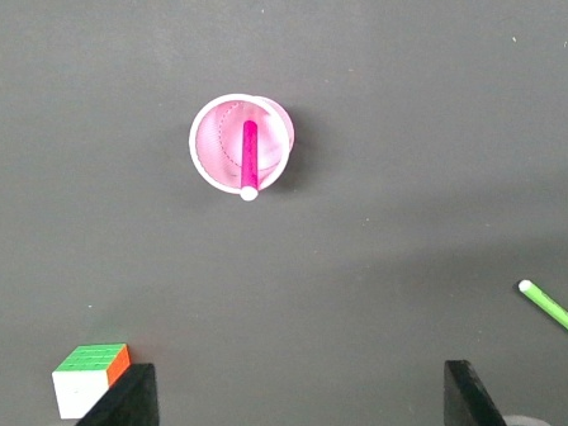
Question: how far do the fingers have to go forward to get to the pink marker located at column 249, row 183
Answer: About 281 millimetres along the axis.

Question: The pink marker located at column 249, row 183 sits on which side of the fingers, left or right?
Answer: I'd say left.

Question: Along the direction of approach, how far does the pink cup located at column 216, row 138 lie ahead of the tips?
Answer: Around 354 millimetres forward.

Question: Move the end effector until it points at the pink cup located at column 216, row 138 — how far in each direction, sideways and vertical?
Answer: 112 millimetres to the left and 103 millimetres up.

